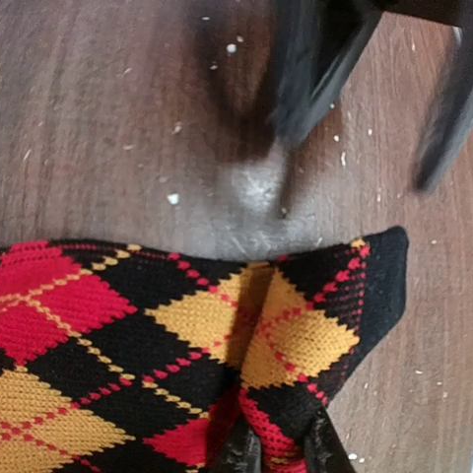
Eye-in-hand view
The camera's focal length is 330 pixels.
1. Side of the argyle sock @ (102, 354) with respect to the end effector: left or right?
left
